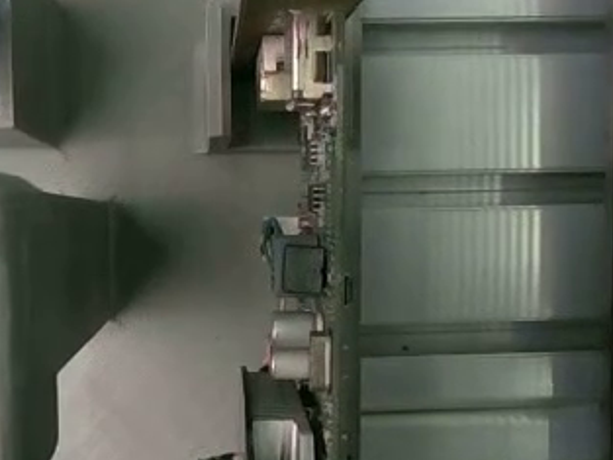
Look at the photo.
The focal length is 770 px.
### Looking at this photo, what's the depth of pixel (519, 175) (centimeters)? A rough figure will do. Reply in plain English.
About 21 cm.

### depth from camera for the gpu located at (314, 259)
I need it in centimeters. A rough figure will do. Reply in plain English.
It's about 14 cm away.

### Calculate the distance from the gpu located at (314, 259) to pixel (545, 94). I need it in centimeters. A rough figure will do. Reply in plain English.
I get 10 cm.

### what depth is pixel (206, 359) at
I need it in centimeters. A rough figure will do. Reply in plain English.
Its depth is about 20 cm.

